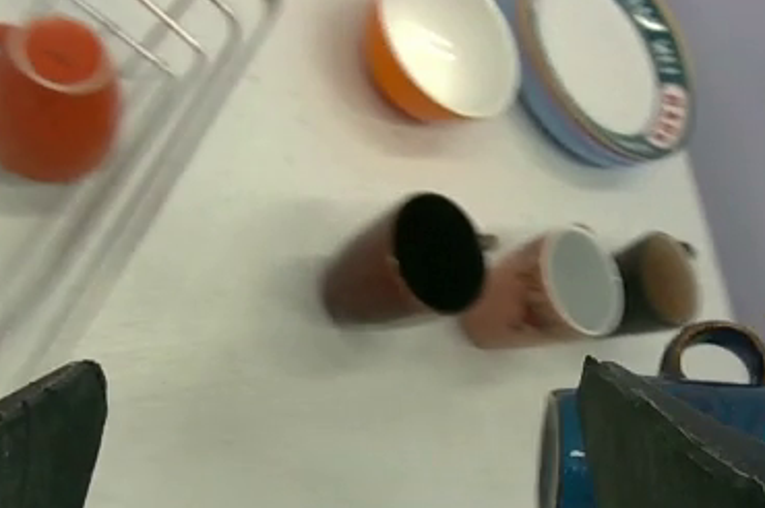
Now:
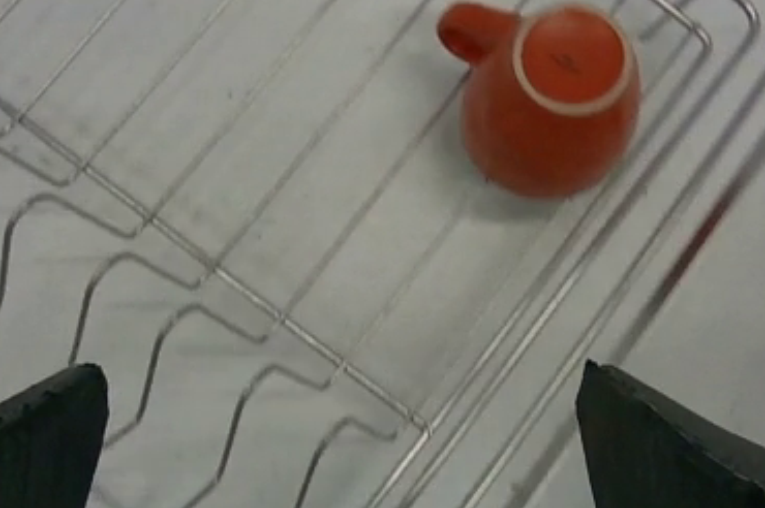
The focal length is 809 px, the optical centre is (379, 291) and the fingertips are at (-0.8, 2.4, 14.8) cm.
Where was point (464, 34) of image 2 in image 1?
out of view
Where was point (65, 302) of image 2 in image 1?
out of view
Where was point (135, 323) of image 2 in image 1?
out of view
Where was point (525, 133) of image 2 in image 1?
[34, 119]
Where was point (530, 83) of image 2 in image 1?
[32, 71]
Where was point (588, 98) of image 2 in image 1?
[82, 78]
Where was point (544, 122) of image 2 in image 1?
[50, 103]
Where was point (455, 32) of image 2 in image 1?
out of view
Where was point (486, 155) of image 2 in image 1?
out of view
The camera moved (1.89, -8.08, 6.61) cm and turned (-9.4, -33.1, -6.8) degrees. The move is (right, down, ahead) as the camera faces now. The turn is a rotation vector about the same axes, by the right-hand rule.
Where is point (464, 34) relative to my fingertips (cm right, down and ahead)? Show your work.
Same point in image 1: out of view, so can't triangulate
Depth by eye ≈ 29.5 cm
Right of the camera = (x − centre x) × depth / focal length = (464 − 379) × 29.5 / 809 = 3.1 cm
Down from the camera = (y − centre y) × depth / focal length = (34 − 291) × 29.5 / 809 = -9.4 cm
From the fingertips = (right, down, depth) − fingertips = (3.1, -9.4, 29.5) − (-0.8, 2.4, 14.8) = (3.9, -11.8, 14.7) cm
Is that point where the fingertips would close? no
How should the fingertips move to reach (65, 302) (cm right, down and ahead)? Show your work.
Same point in image 1: out of view, so can't triangulate
Depth by eye ≈ 31.3 cm
Right of the camera = (x − centre x) × depth / focal length = (65 − 379) × 31.3 / 809 = -12.1 cm
Down from the camera = (y − centre y) × depth / focal length = (302 − 291) × 31.3 / 809 = 0.4 cm
From the fingertips = (right, down, depth) − fingertips = (-12.1, 0.4, 31.3) − (-0.8, 2.4, 14.8) = (-11.3, -2.0, 16.5) cm
Is that point where the fingertips would close? no
